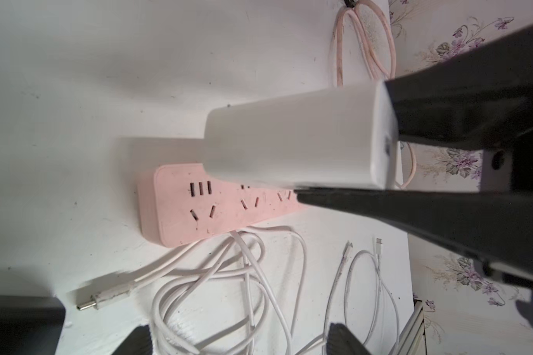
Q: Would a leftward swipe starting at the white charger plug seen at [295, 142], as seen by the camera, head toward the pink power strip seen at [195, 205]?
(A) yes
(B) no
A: (A) yes
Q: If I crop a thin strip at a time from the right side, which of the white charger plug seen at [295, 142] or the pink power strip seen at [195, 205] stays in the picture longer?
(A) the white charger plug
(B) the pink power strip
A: (B) the pink power strip
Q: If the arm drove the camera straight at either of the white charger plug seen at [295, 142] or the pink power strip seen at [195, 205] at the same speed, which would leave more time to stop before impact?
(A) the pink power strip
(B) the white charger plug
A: (A) the pink power strip
